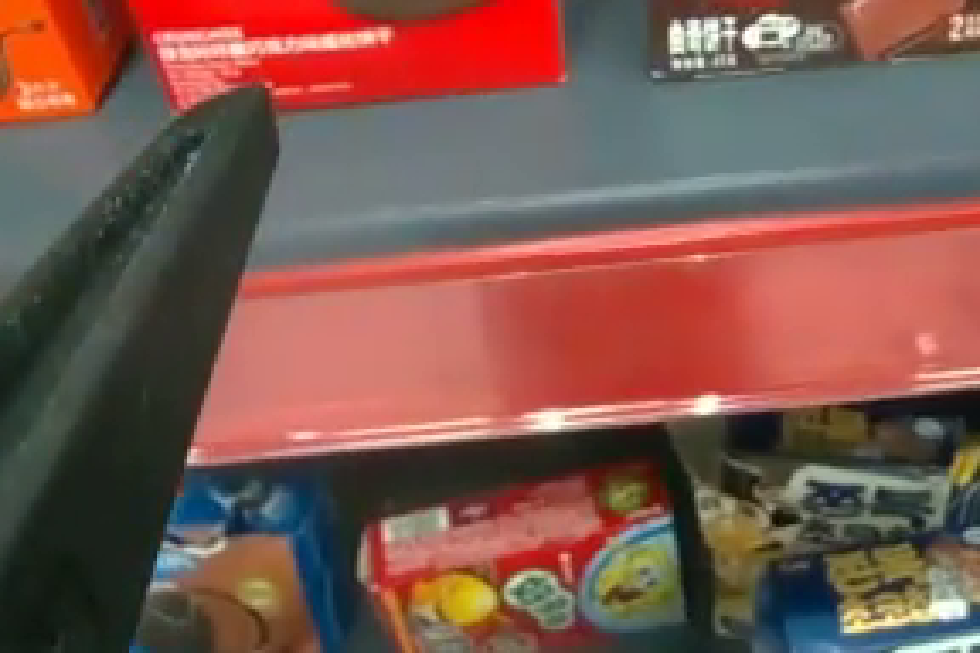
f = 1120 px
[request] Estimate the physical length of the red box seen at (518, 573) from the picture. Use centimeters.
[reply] about 15cm
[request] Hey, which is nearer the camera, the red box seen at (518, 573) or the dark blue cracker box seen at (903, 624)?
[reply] the dark blue cracker box
